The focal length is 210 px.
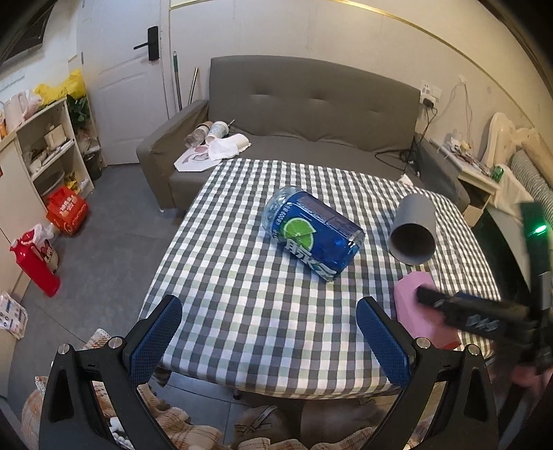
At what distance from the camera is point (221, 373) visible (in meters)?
0.17

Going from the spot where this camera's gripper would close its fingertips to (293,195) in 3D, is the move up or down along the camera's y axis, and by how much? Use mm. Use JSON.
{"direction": "up", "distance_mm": 81}

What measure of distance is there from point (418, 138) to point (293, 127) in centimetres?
72.2

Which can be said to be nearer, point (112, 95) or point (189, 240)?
point (189, 240)

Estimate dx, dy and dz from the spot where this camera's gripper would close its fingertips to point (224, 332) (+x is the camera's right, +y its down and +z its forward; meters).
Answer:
(-0.045, 0.061, 0.065)

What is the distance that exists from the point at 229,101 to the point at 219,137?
0.852ft

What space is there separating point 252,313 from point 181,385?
22.82 inches

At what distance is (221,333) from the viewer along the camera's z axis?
0.638 feet

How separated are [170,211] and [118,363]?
1.14m

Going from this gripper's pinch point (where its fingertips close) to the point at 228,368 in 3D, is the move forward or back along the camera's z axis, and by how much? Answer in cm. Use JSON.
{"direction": "forward", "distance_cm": 3.9}

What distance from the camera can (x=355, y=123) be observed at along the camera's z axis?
943 millimetres

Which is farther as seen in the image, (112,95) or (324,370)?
(112,95)

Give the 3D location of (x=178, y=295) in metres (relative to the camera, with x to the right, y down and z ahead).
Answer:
(-0.102, 0.067, 0.218)

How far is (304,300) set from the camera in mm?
224

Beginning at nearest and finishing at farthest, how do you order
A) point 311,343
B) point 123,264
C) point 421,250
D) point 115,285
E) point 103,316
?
1. point 311,343
2. point 421,250
3. point 103,316
4. point 115,285
5. point 123,264

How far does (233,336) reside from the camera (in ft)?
0.63

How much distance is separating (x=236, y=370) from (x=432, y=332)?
0.602ft

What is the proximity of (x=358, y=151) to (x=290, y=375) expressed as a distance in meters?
1.10

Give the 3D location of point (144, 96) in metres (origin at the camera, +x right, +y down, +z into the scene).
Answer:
(-0.846, -0.958, 1.028)

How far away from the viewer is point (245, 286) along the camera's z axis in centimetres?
23.2

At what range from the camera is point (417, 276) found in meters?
0.19

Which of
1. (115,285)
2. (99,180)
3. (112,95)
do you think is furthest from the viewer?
(99,180)

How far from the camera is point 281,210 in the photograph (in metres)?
0.23

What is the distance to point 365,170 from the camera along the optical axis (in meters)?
0.85

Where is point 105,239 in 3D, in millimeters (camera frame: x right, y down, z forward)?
(-905, 13, 926)

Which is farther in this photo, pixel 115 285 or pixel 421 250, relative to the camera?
pixel 115 285

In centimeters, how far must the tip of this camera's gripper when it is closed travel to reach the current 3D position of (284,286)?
10.8
